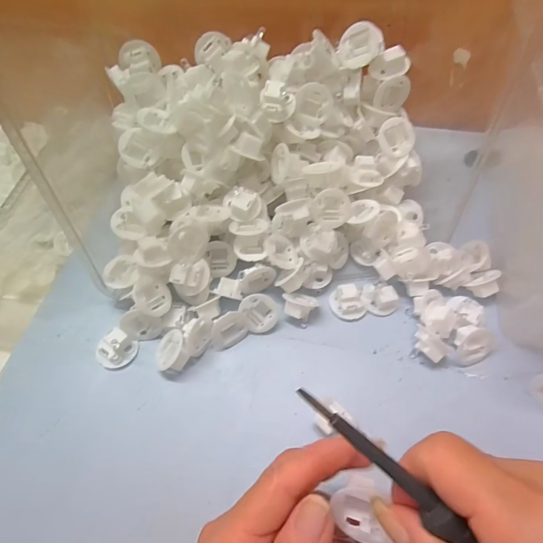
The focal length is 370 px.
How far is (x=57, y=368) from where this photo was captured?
0.298 m

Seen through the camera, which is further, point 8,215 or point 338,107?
point 338,107

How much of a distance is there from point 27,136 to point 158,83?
132mm

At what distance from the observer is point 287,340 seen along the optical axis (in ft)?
1.020

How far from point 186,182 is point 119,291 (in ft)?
0.369

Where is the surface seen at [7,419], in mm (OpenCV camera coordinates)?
(-197, 110, 275)

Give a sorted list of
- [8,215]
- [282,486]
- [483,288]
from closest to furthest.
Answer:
[282,486]
[8,215]
[483,288]

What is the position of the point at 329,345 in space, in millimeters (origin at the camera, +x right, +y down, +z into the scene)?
(49, 62, 309)

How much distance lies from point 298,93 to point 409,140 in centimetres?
10.5

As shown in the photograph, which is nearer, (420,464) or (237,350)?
(420,464)

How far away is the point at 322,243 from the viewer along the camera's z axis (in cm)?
30.5

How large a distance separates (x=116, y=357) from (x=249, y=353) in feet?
0.350

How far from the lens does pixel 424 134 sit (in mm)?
332

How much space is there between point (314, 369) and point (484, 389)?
13.3 cm

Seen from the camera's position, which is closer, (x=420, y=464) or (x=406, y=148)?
(x=420, y=464)

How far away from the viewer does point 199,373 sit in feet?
0.974

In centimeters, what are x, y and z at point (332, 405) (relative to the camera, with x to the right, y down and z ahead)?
(4.5, 10.0, 27.4)

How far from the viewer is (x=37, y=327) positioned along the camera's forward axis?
0.309 metres

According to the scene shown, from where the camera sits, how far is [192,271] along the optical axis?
0.973ft

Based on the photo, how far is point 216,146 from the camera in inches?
11.75

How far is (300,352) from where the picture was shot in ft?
1.001

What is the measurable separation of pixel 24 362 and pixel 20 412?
3.8cm

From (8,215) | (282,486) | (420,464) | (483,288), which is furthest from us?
(483,288)
